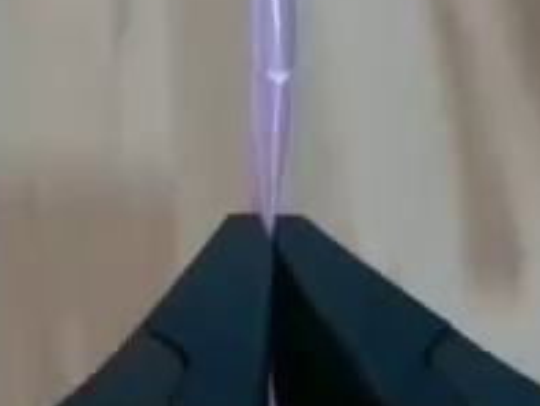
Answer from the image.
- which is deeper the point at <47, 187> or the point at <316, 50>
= point at <316, 50>
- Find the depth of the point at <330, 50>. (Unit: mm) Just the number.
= 234
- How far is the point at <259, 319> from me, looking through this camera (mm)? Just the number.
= 78
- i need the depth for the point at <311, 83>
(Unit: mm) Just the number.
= 227
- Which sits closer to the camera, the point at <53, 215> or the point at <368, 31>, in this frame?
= point at <53, 215>
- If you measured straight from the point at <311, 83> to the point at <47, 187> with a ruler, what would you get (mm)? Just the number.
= 73
